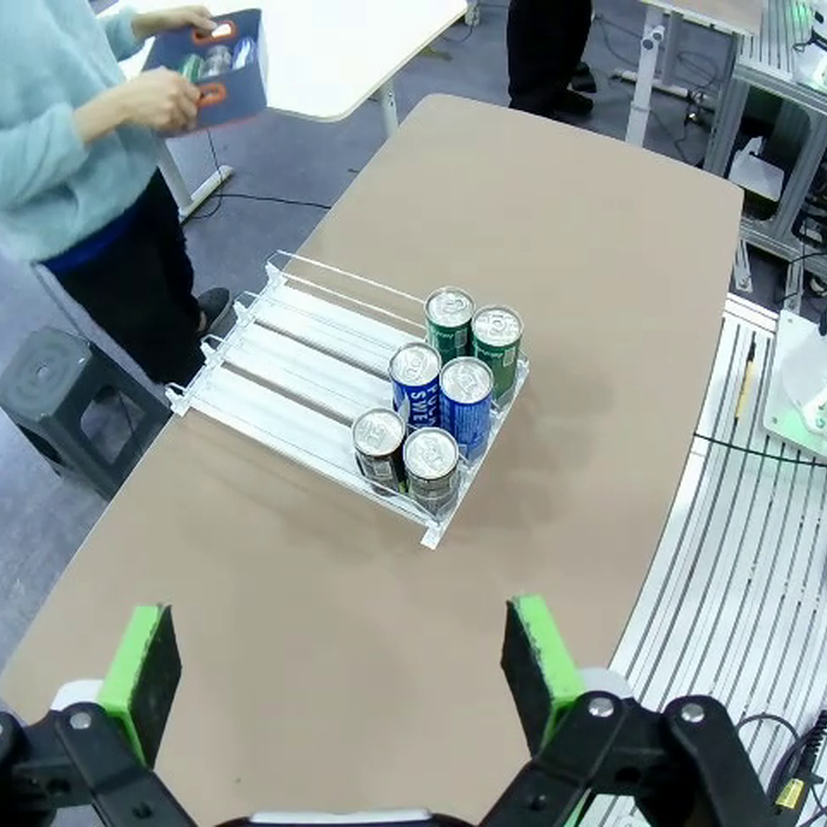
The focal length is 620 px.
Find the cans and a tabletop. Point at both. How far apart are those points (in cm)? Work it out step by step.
Cans: at (466, 400), depth ≈ 56.9 cm
Tabletop: at (357, 586), depth ≈ 64.4 cm
Difference in the image plane ≈ 22.0 cm
Depth difference = 64.4 - 56.9 = 7.5 cm
Straight-line distance = √(difference in the image plane² + depth difference²) = √(22.0² + 7.5²) = 23.2 cm
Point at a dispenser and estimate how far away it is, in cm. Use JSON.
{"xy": [304, 345], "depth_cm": 79.6}
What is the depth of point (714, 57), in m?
2.48
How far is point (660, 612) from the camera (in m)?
0.69
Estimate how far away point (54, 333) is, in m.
1.54
